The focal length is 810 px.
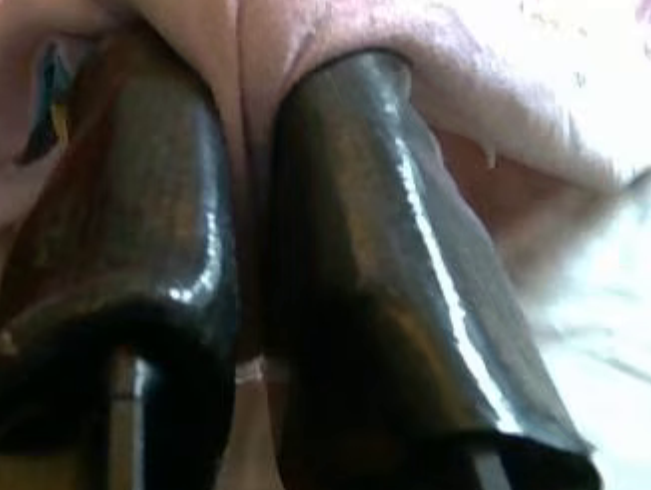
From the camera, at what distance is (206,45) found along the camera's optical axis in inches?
2.67

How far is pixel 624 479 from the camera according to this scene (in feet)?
1.79

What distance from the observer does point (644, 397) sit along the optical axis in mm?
596

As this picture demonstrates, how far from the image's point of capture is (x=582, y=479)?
8.5 cm

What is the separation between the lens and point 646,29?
37.20 inches

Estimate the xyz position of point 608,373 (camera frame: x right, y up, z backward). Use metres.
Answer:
(0.193, -0.087, -0.603)

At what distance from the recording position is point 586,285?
0.66 meters

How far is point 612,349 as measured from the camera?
0.62m

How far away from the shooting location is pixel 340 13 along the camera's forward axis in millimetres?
73

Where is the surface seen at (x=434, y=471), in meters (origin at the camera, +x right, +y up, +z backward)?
(0.010, -0.022, -0.082)

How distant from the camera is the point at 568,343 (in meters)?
0.61
